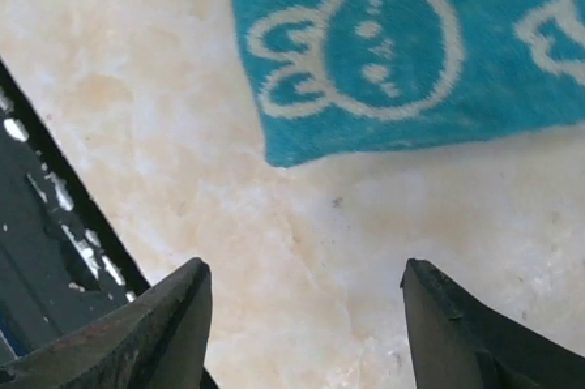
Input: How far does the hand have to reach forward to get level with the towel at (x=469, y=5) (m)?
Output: 0.072
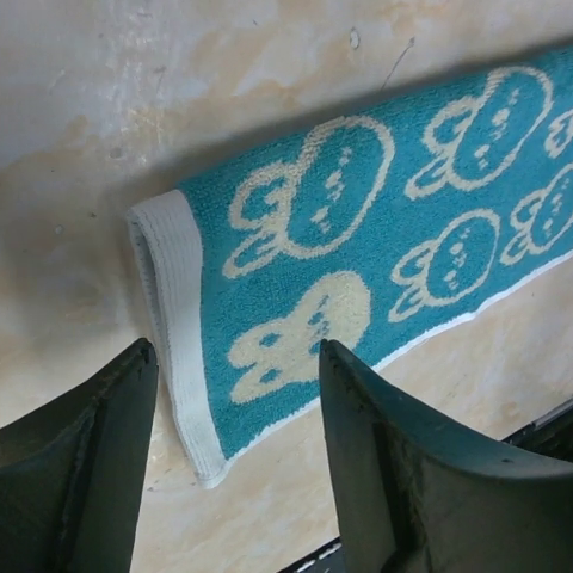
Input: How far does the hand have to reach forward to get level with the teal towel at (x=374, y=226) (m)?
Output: 0.057
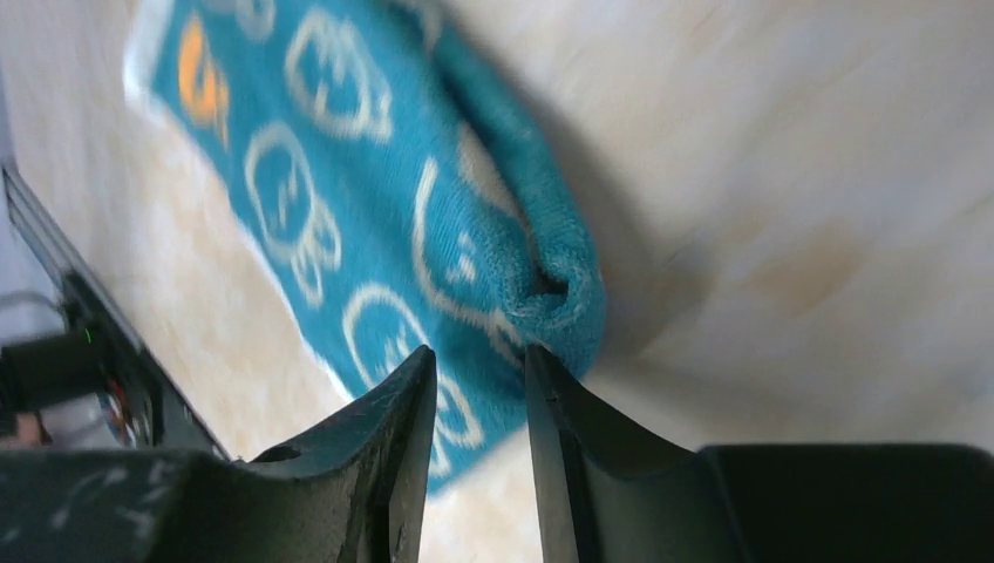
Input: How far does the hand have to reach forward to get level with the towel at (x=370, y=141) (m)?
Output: 0.052
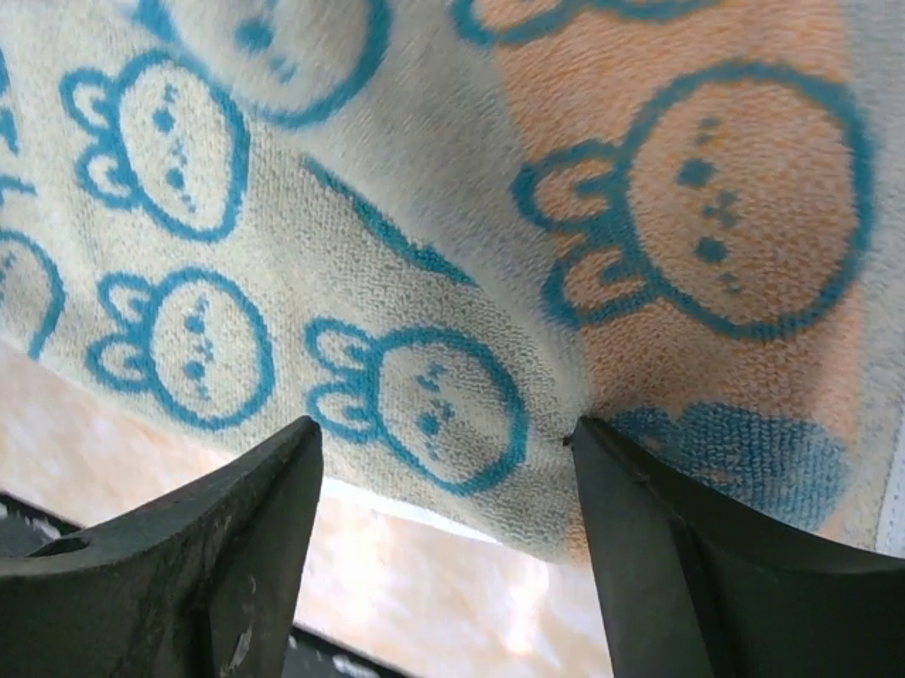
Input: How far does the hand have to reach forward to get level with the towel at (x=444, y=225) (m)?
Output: 0.030
